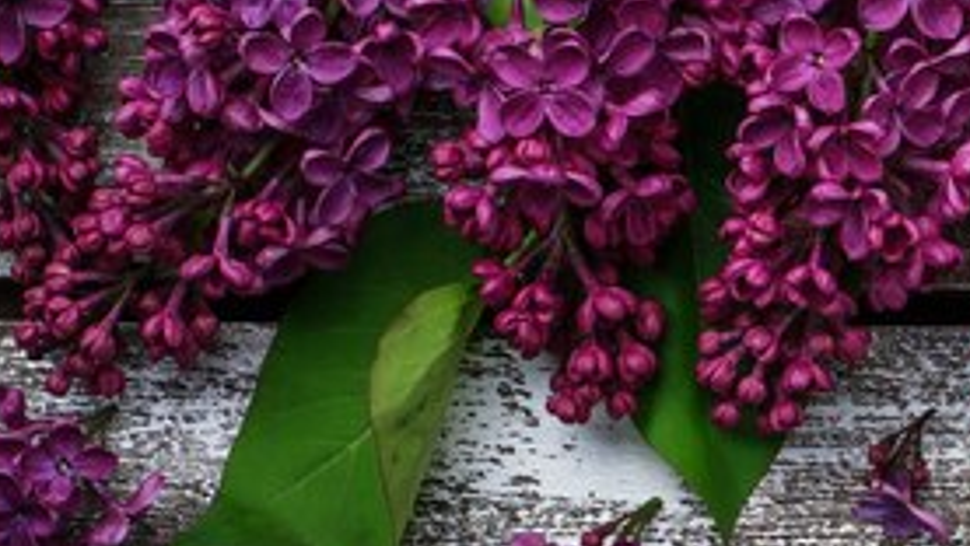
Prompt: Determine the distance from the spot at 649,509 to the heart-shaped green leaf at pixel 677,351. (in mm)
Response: 29 mm

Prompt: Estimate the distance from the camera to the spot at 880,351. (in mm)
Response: 616 mm

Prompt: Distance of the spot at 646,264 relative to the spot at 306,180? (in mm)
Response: 61 mm

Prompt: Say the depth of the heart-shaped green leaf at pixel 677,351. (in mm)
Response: 600 mm

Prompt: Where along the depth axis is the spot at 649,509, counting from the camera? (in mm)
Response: 606 mm

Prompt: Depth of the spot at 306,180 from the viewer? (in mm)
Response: 593 mm

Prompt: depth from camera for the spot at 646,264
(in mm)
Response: 596 mm

